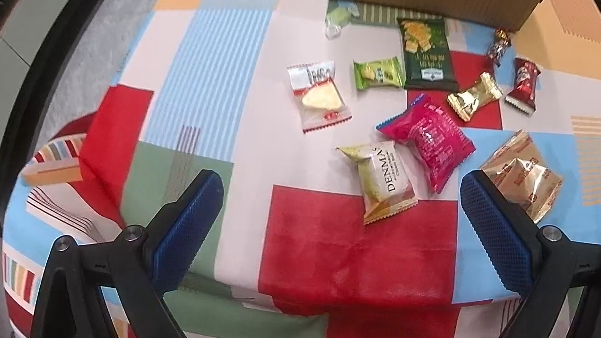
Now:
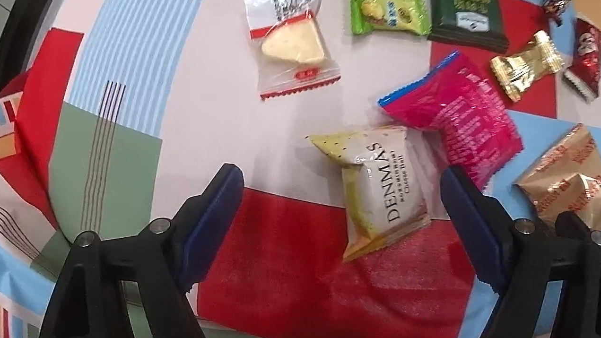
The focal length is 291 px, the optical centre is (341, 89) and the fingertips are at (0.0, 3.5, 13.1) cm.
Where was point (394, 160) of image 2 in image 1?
[388, 155]
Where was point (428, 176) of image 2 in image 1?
[412, 171]
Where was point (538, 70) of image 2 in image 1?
[482, 99]
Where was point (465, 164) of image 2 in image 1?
[432, 156]
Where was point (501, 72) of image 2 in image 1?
[455, 103]
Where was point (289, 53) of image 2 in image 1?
[320, 103]
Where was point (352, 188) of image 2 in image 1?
[365, 172]
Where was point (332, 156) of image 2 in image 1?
[351, 156]
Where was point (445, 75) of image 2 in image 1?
[417, 109]
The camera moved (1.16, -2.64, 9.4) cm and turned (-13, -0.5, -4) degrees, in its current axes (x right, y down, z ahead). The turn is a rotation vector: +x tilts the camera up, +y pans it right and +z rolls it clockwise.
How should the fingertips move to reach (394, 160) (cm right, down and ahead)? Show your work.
Match in image 1: (388, 155)
Lens distortion: small
Corrected for the turn = (388, 155) rotated by (13, 0.5, 4) degrees = (387, 91)
Shift in y = 91 - 160 = -69 px
Pixels from centre = 91 - 89 = 2 px
Depth = (focal length × move down - pixels from centre × move ahead) / shift = (291 × (-2.64) - 2 × 9.4) / (-69) = (-768.24 - 18.8) / (-69) = -787.04 / (-69) = 11.4 cm
Right of the camera = (x - centre x) × depth / focal length = (394 - 341) × 11.4 / 291 = 2.1 cm
Down from the camera = (y - centre y) × depth / focal length = (160 - 89) × 11.4 / 291 = 2.8 cm
Offset = (right, down, depth) - fingertips = (2.1, 2.8, 11.4) - (0.0, 3.5, 13.1) = (2.1, -0.7, -1.7) cm
Between the fingers? maybe
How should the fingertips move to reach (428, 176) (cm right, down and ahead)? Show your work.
Match in image 1: (412, 171)
Lens distortion: small
Corrected for the turn = (412, 171) rotated by (13, 0.5, 4) degrees = (409, 108)
Shift in y = 108 - 176 = -68 px
Pixels from centre = 108 - 89 = 19 px
Depth = (focal length × move down - pixels from centre × move ahead) / shift = (291 × (-2.64) - 19 × 9.4) / (-68) = (-768.24 - 178.6) / (-68) = -946.84 / (-68) = 13.9 cm
Right of the camera ≈ 4.4 cm
Down from the camera ≈ 4.4 cm
Offset = (right, down, depth) - fingertips = (4.4, 4.4, 13.9) - (0.0, 3.5, 13.1) = (4.4, 0.9, 0.8) cm
Between the fingers? maybe
